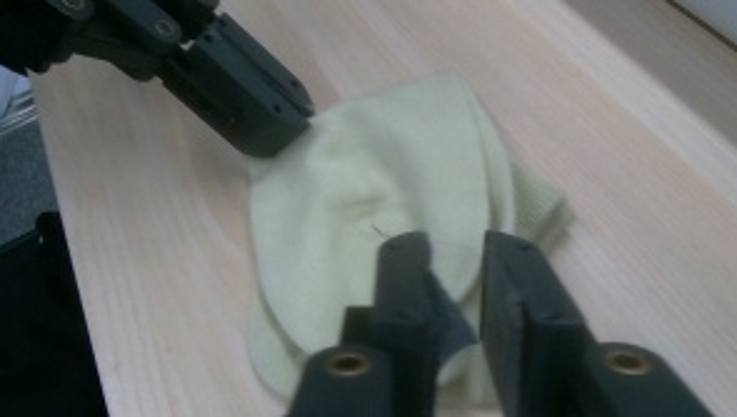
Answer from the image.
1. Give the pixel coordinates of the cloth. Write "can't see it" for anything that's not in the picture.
(388,191)
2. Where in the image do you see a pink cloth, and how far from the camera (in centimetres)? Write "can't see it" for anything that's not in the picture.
can't see it
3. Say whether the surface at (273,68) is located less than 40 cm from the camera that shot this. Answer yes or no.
Yes
